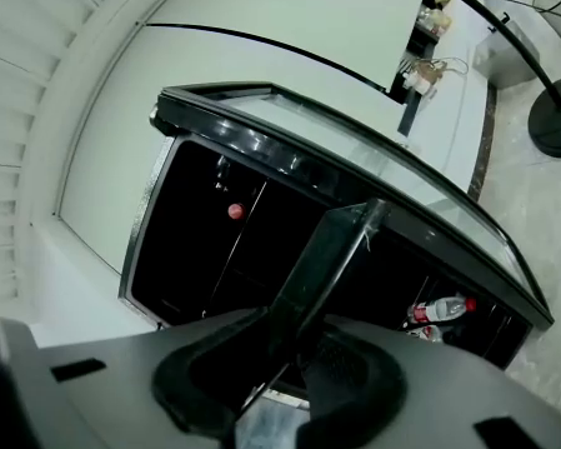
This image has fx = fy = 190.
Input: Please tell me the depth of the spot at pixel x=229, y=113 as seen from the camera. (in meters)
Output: 0.202
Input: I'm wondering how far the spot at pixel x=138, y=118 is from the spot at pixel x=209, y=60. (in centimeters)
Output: 56.8
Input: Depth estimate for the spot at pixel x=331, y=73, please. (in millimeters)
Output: 859
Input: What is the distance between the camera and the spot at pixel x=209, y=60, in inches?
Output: 34.5
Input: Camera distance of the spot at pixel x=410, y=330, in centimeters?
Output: 47.6
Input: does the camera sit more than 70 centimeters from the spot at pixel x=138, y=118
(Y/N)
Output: Y
